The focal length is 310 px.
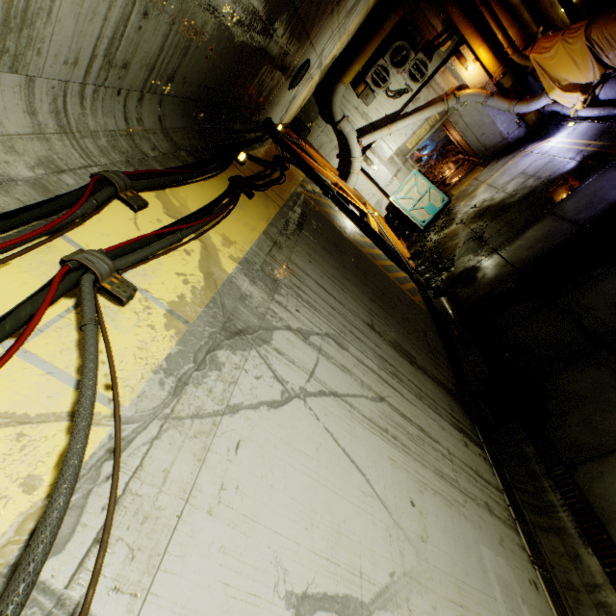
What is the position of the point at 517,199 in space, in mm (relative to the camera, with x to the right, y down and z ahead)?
(6526, -3376, 9602)

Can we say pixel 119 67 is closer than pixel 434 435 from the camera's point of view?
Yes

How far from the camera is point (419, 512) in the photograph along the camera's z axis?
2609 mm

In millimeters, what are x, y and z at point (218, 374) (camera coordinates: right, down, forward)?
(-599, 450, 2072)

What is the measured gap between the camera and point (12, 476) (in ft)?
3.71

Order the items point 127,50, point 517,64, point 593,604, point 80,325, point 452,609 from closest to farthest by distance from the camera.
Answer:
1. point 80,325
2. point 452,609
3. point 127,50
4. point 593,604
5. point 517,64

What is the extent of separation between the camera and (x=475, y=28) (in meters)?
10.4

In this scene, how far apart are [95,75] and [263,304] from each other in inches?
89.9

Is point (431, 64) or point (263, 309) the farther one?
point (431, 64)

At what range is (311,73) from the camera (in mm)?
9516

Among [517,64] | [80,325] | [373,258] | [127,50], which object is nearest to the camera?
[80,325]

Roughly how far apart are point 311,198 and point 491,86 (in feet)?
32.1

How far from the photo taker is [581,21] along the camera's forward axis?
8.02 m

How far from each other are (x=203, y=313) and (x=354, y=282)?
3.42 meters

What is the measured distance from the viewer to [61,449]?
4.18 feet

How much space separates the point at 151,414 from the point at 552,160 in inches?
494

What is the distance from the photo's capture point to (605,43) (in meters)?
7.54

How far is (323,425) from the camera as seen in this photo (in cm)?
247

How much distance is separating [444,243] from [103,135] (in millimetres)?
11125

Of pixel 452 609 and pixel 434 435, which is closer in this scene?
pixel 452 609

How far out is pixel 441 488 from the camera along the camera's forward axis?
10.1ft

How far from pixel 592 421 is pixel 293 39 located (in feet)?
27.2

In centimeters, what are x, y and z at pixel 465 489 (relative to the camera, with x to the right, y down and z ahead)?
(174, 201, 341)
